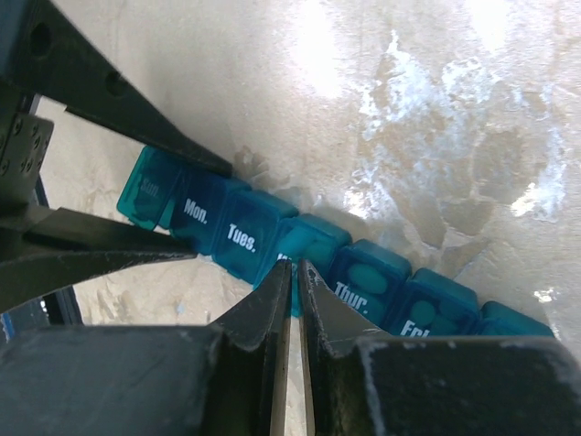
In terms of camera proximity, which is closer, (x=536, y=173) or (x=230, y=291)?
(x=536, y=173)

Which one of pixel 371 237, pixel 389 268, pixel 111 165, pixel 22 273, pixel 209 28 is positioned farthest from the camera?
pixel 111 165

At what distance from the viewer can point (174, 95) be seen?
0.202 meters

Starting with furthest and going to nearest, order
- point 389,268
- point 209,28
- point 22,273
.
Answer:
1. point 209,28
2. point 389,268
3. point 22,273

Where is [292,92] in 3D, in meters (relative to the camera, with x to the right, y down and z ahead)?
(0.001, -0.059, 0.169)

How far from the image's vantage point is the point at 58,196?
0.267m

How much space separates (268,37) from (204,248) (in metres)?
0.105

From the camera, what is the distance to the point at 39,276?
0.385 feet

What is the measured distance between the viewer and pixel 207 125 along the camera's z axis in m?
0.195

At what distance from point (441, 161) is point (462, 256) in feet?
0.130

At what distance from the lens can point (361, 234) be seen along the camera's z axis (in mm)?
165

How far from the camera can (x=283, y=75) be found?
17.0 centimetres

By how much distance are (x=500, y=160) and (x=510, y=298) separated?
55 millimetres

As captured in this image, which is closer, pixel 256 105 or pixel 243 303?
pixel 243 303

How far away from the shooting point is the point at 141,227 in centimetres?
18.3

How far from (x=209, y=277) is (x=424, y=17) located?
0.168 metres

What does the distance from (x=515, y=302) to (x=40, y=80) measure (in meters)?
0.174

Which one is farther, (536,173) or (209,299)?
(209,299)

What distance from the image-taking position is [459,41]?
13.5cm

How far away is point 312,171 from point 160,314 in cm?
14.5

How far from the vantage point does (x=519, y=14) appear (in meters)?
0.125

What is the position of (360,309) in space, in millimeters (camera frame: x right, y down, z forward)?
(18, 23, 91)

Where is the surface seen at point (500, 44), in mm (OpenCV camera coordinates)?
(76, -63, 129)
